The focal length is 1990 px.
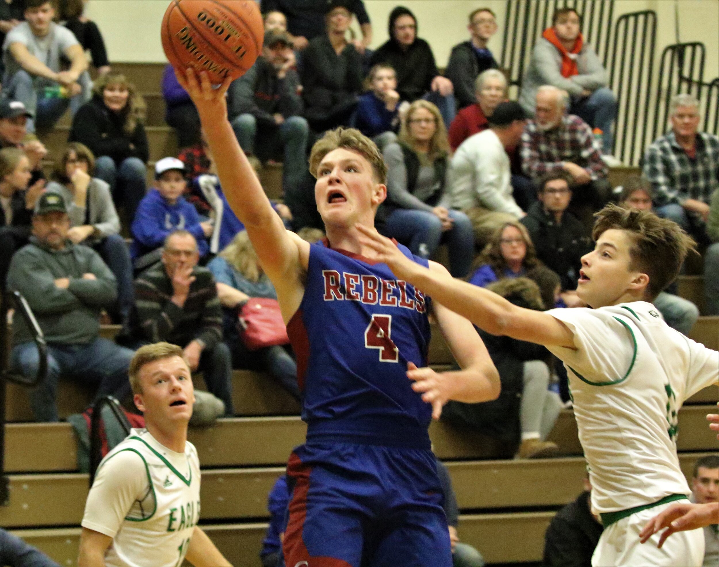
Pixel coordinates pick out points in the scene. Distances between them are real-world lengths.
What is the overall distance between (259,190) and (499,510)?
8.04 m

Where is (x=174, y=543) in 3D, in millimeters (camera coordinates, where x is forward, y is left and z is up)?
(8693, 808, -1134)

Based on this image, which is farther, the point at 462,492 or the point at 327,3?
the point at 327,3

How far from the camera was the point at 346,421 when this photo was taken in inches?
237

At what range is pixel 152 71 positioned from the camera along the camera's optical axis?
20072mm

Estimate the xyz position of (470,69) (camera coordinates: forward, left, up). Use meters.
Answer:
(19.16, -1.07, 2.06)

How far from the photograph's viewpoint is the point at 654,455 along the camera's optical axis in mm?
6469

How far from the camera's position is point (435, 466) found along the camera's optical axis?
20.2ft

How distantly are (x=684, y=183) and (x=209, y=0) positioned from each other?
1159 centimetres

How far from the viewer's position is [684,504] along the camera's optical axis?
6137 millimetres

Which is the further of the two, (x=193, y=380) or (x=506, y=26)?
(x=506, y=26)

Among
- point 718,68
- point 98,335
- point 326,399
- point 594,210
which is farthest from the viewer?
point 718,68

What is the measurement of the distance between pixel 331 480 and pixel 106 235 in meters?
8.56

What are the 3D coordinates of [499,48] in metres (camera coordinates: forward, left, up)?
(23.30, -1.63, 2.75)

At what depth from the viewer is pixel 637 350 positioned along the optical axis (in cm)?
637

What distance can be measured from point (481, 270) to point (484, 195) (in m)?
2.04

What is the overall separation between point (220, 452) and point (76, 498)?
1224mm

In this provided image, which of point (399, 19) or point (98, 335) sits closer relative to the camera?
point (98, 335)

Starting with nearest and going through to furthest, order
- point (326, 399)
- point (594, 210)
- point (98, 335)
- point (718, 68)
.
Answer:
point (326, 399) → point (98, 335) → point (594, 210) → point (718, 68)

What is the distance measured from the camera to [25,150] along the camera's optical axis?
14.4 meters

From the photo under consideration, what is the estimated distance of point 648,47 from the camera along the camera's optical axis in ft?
74.3

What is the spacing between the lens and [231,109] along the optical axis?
16.8m

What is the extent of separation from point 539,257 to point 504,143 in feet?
6.13
